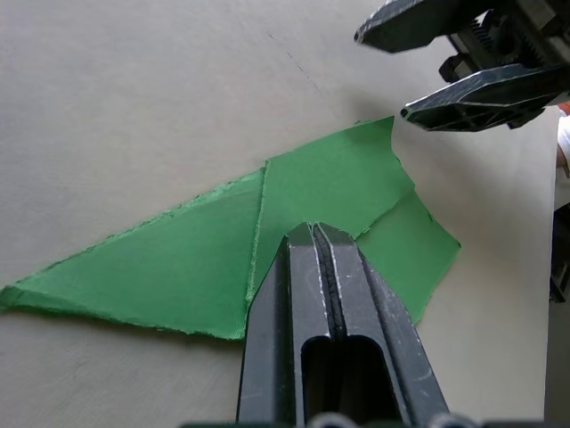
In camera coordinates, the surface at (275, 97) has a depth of 0.128 m.
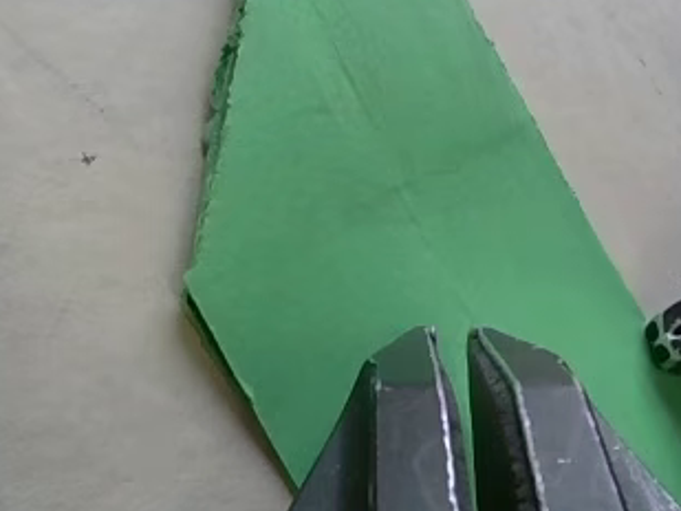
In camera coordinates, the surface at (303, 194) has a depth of 0.107 m.
